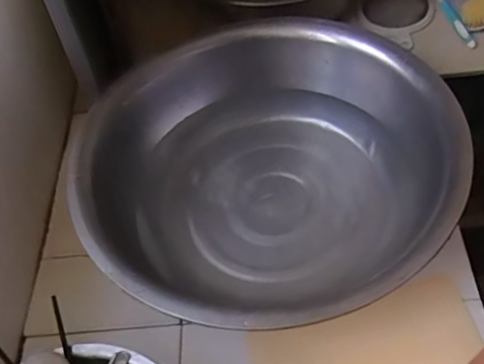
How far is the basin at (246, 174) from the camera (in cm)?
60.6
